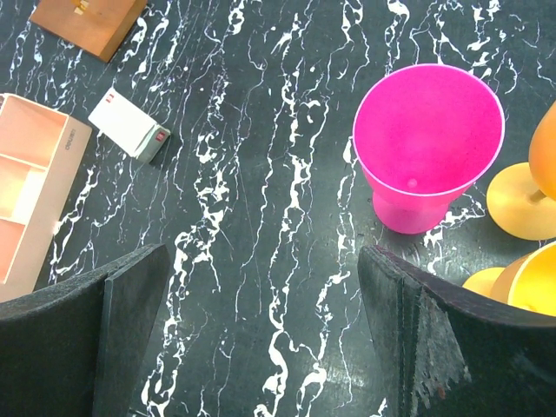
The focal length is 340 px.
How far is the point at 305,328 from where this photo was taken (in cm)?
35.4

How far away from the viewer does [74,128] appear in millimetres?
488

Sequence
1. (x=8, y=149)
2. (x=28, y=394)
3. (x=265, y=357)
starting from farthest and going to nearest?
(x=8, y=149) → (x=265, y=357) → (x=28, y=394)

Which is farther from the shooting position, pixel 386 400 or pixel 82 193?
pixel 82 193

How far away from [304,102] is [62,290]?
37.1cm

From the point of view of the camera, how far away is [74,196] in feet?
1.63

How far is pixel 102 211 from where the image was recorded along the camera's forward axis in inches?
18.68

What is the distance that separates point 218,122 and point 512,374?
1.413 ft

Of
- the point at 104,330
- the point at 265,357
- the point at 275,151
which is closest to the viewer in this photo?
the point at 104,330

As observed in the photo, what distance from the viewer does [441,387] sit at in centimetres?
7.9

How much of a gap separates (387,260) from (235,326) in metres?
0.29

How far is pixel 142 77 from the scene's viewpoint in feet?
1.67

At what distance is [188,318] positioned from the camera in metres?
0.40

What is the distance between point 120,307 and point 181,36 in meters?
0.50

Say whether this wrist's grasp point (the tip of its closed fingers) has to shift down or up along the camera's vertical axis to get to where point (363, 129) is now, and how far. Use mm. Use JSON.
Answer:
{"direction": "up", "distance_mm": 71}

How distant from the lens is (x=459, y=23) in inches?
14.76

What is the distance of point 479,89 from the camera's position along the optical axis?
19.7 cm

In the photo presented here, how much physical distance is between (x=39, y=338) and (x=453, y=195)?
20.2cm

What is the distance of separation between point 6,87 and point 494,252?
79.7 centimetres

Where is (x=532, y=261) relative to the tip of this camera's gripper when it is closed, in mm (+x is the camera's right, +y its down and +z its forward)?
(139, 9, 26)

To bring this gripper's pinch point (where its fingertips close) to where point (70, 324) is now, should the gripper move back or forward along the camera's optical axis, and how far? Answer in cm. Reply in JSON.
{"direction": "back", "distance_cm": 7.0}

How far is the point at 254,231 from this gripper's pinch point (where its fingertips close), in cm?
24.8

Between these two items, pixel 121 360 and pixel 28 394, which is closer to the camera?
pixel 28 394

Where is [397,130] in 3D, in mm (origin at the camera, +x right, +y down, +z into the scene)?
(90, -62, 259)

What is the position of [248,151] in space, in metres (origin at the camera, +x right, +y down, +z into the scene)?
(-0.037, -0.074, 0.422)

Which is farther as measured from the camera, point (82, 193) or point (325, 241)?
point (82, 193)

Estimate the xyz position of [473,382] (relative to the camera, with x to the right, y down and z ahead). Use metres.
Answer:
(0.039, 0.034, 0.067)
